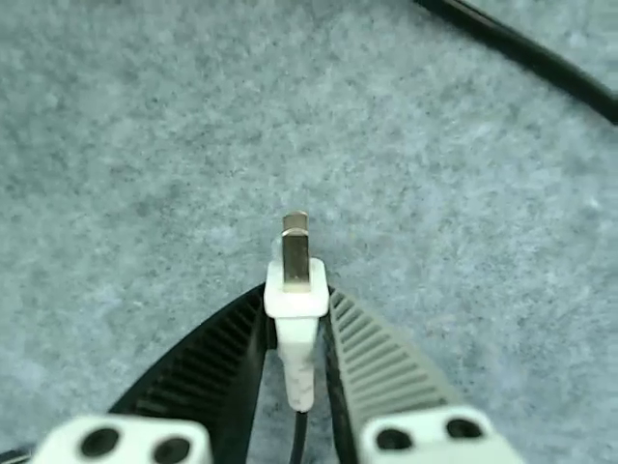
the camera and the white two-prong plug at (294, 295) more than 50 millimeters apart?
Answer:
Yes
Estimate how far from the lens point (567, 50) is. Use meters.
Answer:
Depth: 0.105 meters.
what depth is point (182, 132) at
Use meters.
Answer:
0.111 meters, roughly.
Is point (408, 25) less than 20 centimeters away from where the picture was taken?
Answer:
Yes
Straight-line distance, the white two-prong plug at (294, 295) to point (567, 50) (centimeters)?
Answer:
Close to 8.8 centimeters.
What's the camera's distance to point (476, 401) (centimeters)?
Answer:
Estimated at 13.5 centimeters.
